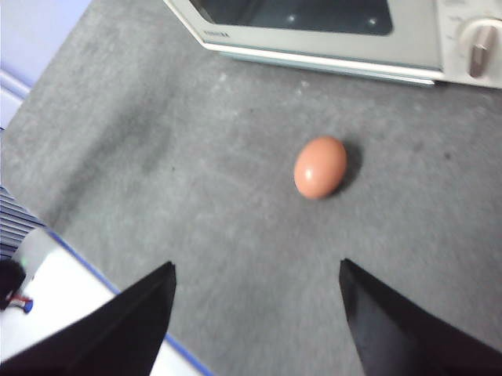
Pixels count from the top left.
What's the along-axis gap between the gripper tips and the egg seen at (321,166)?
187mm

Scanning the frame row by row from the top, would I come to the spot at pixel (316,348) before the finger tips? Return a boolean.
false

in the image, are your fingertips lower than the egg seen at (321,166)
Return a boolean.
true

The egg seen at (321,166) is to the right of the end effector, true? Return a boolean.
true

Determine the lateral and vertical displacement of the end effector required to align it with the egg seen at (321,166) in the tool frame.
right 55mm, then down 22mm

